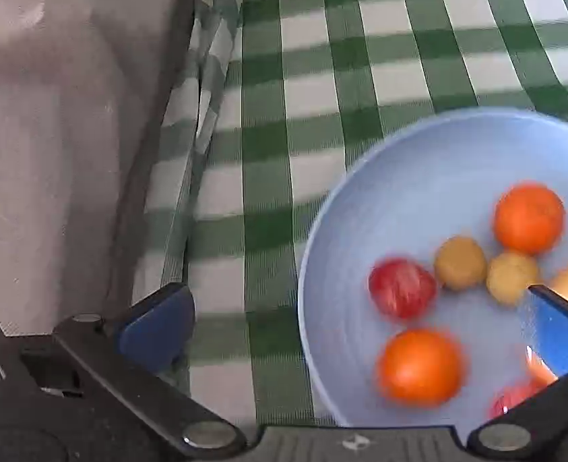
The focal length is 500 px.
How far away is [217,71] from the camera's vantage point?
11.86 inches

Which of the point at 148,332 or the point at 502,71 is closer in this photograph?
the point at 148,332

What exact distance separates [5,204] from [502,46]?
0.975ft

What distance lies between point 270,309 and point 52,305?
0.110m

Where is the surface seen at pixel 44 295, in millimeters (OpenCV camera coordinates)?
(-90, 26, 172)

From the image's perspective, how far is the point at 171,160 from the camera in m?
0.274

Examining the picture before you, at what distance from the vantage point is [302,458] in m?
0.061

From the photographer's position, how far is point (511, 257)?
0.701 feet

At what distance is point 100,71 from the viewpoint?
22.7 cm

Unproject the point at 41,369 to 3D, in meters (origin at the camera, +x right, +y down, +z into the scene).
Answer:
(-0.049, 0.028, 0.089)

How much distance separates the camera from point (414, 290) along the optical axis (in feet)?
0.706

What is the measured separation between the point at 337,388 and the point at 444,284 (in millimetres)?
68

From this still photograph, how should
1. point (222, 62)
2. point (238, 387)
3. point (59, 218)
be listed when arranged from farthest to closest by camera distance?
point (222, 62), point (238, 387), point (59, 218)

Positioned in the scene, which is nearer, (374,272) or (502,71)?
(374,272)

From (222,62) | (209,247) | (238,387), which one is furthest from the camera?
(222,62)

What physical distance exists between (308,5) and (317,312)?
22.2 centimetres

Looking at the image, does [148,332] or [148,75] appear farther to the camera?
[148,75]

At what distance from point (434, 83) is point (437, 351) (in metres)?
0.168

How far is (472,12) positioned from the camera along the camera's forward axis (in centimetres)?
30.2

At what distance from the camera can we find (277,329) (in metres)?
0.244

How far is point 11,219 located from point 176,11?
0.611ft

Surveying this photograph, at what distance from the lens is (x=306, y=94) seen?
0.299m

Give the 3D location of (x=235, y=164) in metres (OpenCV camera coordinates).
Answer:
(-0.028, -0.038, 0.289)
